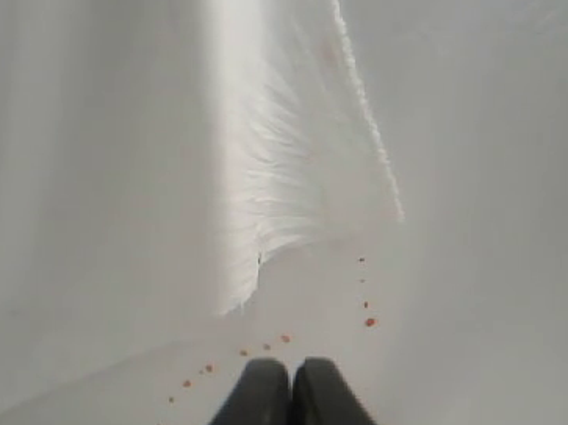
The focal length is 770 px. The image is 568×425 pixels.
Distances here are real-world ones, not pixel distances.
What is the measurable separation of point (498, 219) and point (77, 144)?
365 mm

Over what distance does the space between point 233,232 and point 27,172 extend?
7.92 inches

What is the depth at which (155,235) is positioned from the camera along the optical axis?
68.6 cm

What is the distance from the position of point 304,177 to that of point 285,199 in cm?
2.4

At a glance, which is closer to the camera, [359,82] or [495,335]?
[359,82]

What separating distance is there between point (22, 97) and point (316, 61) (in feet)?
0.840

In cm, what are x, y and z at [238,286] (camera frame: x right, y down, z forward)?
(-3.7, 6.0, 62.3)

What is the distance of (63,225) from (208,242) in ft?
0.474

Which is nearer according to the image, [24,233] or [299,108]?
[299,108]

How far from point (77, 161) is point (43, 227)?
73 millimetres

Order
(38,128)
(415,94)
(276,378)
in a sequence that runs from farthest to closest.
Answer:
(38,128) > (415,94) > (276,378)

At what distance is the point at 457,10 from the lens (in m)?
0.604

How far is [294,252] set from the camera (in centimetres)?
67.7

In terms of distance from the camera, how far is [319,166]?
649 millimetres

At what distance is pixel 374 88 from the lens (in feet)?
2.063

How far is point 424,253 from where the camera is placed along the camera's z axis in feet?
2.174

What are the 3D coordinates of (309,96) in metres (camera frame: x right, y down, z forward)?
(0.020, -0.096, 0.636)

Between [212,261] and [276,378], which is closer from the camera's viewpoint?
[276,378]

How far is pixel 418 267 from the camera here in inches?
26.27

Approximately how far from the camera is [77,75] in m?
0.656

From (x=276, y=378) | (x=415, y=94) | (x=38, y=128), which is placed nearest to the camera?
(x=276, y=378)

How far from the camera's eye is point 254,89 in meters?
0.630

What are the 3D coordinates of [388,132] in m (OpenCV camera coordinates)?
(0.086, -0.066, 0.637)
